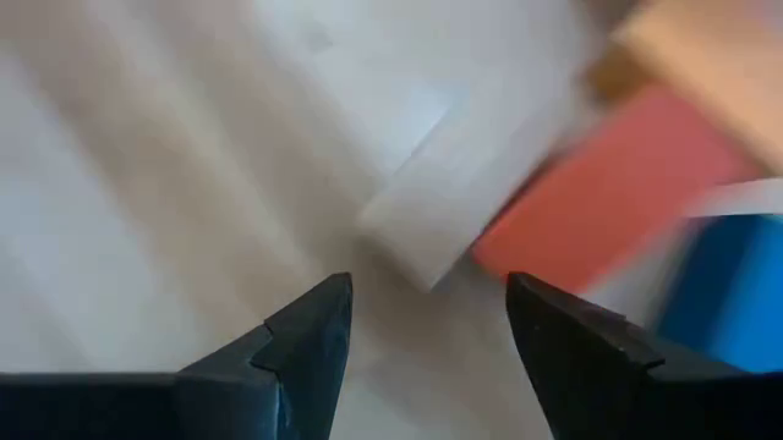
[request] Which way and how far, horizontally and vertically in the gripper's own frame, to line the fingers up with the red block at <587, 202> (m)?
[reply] right: 0.043; up: 0.022
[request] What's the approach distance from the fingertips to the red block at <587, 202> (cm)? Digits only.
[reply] 0.9
